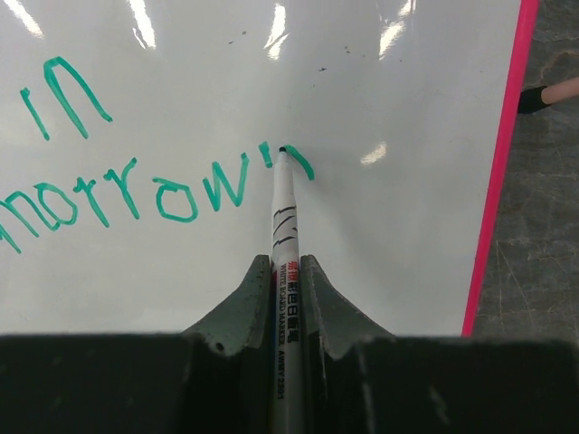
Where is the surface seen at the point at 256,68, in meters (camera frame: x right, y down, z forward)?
(-0.013, -0.060, 0.158)

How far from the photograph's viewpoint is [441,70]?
0.15 m

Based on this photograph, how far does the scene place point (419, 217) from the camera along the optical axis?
0.643 ft

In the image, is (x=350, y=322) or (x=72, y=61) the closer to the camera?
(x=350, y=322)

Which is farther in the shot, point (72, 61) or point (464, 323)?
point (464, 323)

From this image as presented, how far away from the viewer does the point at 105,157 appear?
194 mm

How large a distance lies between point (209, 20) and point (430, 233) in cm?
14.3

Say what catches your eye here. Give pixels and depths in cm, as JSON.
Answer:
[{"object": "white marker", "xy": [283, 212], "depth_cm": 15.3}, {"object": "whiteboard", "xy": [417, 108], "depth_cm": 16.0}]

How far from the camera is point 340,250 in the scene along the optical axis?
216 millimetres

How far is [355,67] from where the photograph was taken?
15.3 centimetres

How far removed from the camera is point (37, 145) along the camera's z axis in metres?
0.19

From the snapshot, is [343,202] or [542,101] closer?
[343,202]

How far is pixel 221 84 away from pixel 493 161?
12.3 cm

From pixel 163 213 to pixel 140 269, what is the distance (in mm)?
53

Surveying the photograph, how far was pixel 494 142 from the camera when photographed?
166mm

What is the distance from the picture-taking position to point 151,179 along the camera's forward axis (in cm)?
19.9

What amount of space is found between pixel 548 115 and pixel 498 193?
0.701 ft

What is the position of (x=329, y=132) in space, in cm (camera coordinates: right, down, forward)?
(1.8, -3.7, 17.1)
